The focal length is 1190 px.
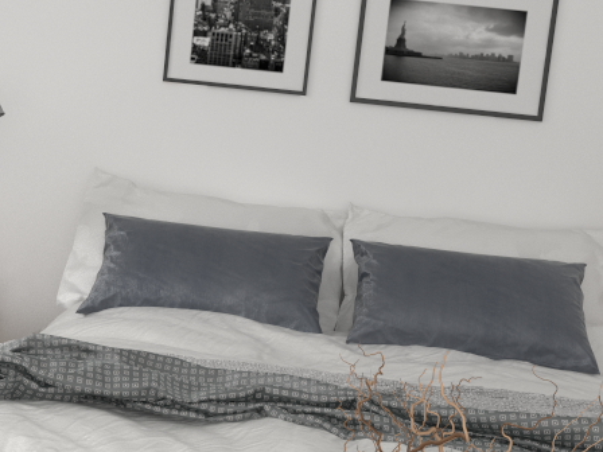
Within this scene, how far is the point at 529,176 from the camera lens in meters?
4.59

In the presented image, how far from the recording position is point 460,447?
2.70m

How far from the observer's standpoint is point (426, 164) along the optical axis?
15.0 feet

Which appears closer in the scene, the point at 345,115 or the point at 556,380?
the point at 556,380

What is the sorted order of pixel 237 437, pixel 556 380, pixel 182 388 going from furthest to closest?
pixel 556 380 → pixel 182 388 → pixel 237 437

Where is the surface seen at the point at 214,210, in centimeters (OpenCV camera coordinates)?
(-31, -6, 432)

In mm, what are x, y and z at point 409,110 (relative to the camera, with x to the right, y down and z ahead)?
(405, -430, 4571)

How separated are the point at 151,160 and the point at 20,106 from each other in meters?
0.54

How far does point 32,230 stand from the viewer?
459 centimetres

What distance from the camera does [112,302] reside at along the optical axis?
154 inches

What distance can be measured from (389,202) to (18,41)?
5.06 feet

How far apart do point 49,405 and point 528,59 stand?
8.41ft

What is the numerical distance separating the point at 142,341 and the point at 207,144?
45.4 inches

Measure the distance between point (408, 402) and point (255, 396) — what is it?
36 cm

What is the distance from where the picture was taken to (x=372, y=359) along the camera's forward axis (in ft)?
12.2

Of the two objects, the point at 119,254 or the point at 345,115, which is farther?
the point at 345,115

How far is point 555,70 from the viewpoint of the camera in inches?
180

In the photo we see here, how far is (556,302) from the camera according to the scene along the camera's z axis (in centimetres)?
401

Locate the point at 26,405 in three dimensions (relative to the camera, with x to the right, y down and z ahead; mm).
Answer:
(-620, 404, 2638)

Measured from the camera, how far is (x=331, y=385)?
2841mm

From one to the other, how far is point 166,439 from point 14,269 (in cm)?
226

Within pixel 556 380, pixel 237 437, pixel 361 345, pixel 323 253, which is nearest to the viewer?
pixel 237 437

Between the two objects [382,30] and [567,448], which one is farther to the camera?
[382,30]
